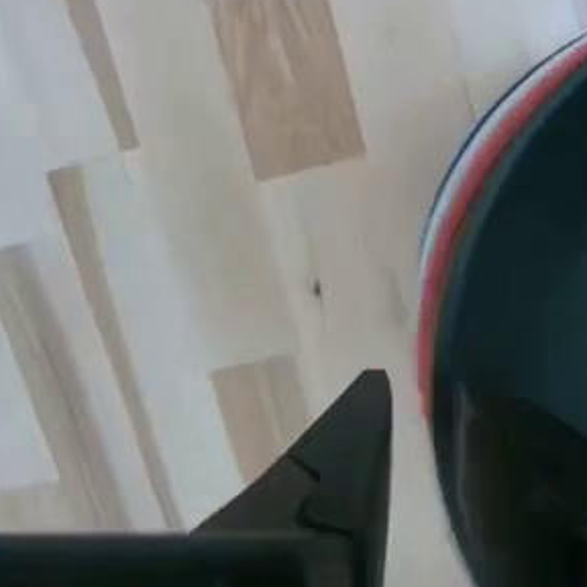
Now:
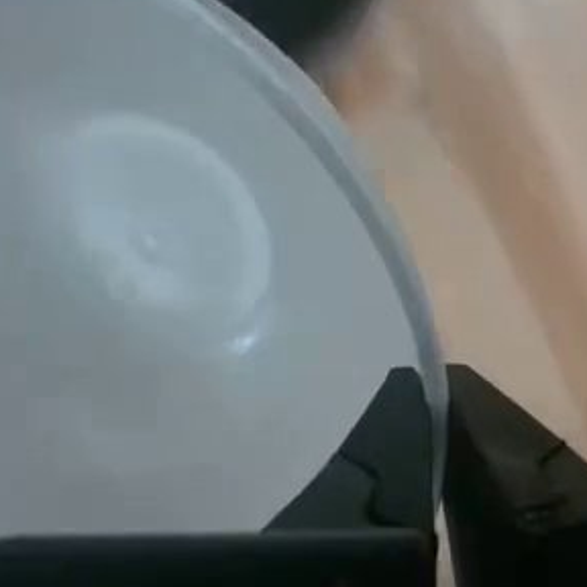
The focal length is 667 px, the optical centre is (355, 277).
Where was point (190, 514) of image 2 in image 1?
out of view
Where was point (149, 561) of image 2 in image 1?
on the gripper
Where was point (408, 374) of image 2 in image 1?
on the gripper
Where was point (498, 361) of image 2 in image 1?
out of view
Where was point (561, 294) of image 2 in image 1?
out of view
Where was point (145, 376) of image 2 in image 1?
out of view
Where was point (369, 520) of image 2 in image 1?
on the gripper
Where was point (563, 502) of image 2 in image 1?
on the gripper
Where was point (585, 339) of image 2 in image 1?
out of view
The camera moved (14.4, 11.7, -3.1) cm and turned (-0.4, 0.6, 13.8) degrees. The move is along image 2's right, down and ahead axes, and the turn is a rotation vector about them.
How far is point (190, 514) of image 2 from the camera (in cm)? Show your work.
In image 1: out of view, so can't triangulate
Depth: about 15.7 cm
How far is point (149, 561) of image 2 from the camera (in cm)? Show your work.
In image 1: it moves with the camera, so can't triangulate
Depth: about 3.6 cm
